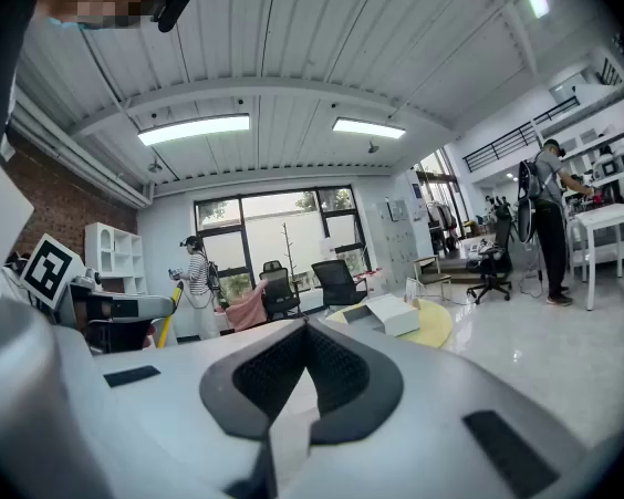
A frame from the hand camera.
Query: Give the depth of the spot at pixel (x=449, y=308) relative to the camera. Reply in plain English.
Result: The camera sees the spot at pixel (x=449, y=308) at a depth of 1.83 m.
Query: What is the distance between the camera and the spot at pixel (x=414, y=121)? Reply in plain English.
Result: As far as I can tell, the spot at pixel (x=414, y=121) is 2.18 m from the camera.
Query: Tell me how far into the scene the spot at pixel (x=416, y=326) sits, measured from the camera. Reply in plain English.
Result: The distance from the camera to the spot at pixel (x=416, y=326) is 0.57 m.
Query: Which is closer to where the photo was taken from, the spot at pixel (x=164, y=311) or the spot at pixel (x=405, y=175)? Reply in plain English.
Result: In the depth comparison of the spot at pixel (x=164, y=311) and the spot at pixel (x=405, y=175), the closer one is the spot at pixel (x=164, y=311).
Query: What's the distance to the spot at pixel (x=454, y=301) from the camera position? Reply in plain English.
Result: The range from the camera to the spot at pixel (x=454, y=301) is 1.94 m.
